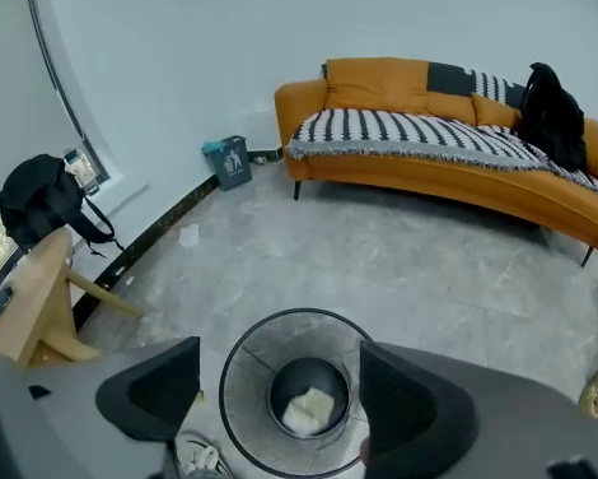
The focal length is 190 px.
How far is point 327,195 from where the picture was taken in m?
0.996

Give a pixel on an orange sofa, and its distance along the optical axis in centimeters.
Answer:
[377,83], 75.4 centimeters

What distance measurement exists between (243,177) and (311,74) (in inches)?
30.95

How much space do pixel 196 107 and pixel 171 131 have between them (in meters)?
0.244

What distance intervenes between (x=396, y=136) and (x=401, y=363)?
0.716m

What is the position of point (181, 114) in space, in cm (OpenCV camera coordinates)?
(-63.4, -71.4, 85.7)

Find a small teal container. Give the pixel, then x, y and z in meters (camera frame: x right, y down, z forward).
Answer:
(229, 162), at (-0.410, -0.471, 1.080)

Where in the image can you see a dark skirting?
(167,217)

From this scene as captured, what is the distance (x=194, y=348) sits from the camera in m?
0.068

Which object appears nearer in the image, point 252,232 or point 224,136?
point 252,232

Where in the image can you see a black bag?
(552, 107)

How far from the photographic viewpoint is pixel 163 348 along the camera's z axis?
0.057 metres

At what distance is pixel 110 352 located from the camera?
18.01 inches

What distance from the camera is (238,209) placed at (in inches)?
39.54

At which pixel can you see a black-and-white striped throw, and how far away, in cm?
(414, 138), 56.3 cm

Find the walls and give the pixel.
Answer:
[173,45]

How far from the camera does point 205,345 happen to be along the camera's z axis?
1.620ft

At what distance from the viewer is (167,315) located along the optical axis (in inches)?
22.54

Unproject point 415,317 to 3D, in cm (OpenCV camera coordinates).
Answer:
(34.6, 22.3, 50.4)

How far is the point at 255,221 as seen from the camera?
2.982ft

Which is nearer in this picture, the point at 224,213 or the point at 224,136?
the point at 224,213

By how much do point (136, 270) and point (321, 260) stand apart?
879 millimetres

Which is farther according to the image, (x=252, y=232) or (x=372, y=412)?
(x=252, y=232)
